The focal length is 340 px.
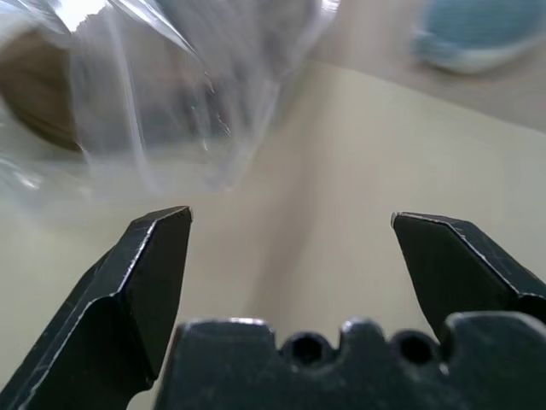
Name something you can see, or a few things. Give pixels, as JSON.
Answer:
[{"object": "bag", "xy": [163, 95]}]

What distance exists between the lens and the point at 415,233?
9.0cm

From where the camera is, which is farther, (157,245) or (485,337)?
(157,245)

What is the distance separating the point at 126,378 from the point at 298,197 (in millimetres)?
107

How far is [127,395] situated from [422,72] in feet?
0.74

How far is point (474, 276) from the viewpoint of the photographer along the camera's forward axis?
0.07m

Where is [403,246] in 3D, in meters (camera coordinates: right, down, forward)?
(0.039, 0.012, 0.096)

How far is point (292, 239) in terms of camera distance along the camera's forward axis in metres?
0.14

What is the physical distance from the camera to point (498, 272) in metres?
0.06

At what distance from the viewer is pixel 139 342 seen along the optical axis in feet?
0.21

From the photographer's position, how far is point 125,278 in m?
0.06

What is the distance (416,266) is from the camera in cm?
9.0

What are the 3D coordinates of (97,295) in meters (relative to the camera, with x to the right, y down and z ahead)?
(-0.030, 0.016, 0.058)

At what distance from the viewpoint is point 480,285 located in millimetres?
66

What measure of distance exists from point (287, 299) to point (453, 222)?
72 mm

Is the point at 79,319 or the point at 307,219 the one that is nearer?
the point at 79,319

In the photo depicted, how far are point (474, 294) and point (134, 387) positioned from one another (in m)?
0.07

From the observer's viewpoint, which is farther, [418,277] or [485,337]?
[418,277]
